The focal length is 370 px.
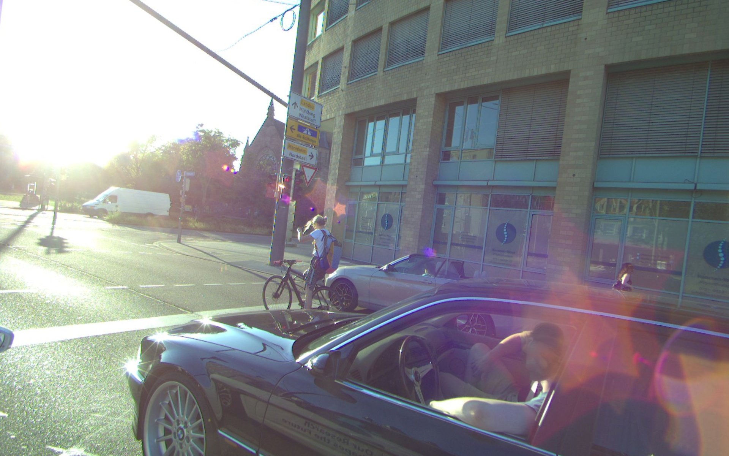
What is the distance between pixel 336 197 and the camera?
18.5 meters

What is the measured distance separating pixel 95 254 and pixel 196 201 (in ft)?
188

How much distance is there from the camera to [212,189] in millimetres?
60779

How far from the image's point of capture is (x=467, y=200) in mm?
14719

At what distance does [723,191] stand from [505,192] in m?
5.47

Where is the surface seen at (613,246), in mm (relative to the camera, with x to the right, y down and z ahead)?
(7228, 236, 10977)

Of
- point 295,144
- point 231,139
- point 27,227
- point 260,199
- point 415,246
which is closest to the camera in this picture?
point 295,144

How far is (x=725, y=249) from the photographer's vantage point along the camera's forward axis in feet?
31.3

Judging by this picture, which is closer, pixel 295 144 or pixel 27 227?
pixel 295 144

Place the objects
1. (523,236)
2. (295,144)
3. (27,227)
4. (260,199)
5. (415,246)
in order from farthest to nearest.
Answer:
(260,199), (27,227), (415,246), (295,144), (523,236)

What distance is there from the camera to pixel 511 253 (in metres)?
12.7

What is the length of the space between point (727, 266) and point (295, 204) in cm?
1961

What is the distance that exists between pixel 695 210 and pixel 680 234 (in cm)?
71

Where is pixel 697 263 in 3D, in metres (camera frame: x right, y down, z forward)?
(8.71, 0.64, 9.86)

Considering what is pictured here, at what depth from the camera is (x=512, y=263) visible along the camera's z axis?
41.6 feet

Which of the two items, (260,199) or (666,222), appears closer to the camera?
(666,222)

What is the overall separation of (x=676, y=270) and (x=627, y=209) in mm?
1925

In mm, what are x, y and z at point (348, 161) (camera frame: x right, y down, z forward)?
(-873, -3658, 18669)

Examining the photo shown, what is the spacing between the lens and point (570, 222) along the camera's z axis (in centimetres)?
1094

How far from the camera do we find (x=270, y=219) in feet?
228

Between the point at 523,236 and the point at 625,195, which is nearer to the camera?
the point at 625,195

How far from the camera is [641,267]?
10.5 metres

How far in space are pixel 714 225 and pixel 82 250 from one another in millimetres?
17977
